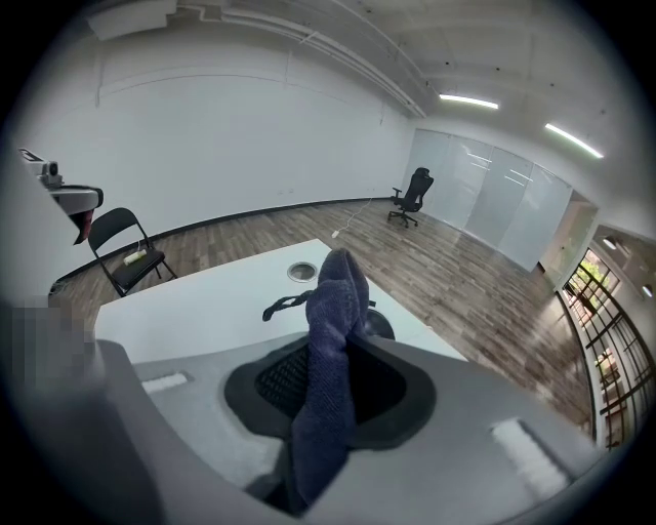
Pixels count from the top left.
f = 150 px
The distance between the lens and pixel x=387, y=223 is 2.68 meters.
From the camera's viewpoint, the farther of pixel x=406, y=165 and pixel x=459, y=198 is pixel x=406, y=165.
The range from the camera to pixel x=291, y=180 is 2.42 meters.
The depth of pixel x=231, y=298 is 0.24 meters.
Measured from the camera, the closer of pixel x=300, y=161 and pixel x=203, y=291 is pixel x=203, y=291.
